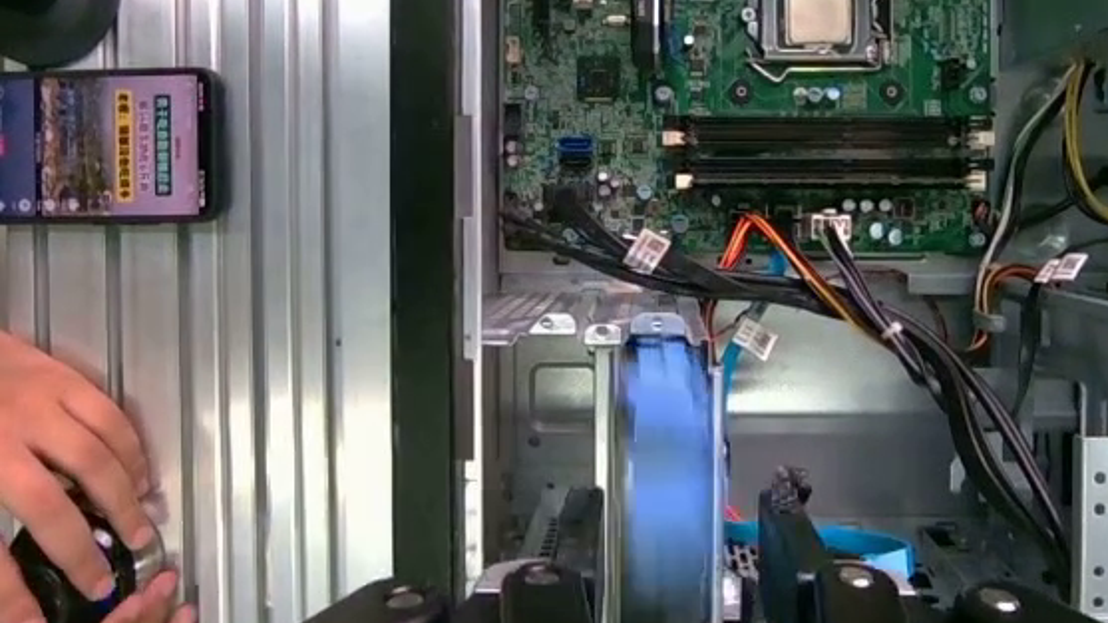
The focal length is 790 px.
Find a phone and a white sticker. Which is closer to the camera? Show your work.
Phone: at (100, 144), depth ≈ 40.4 cm
White sticker: at (647, 251), depth ≈ 32.5 cm
Comparison: 32.5 < 40.4
Closer: white sticker
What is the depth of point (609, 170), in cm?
39.3
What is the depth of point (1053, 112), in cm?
38.2
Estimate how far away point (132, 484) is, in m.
0.405
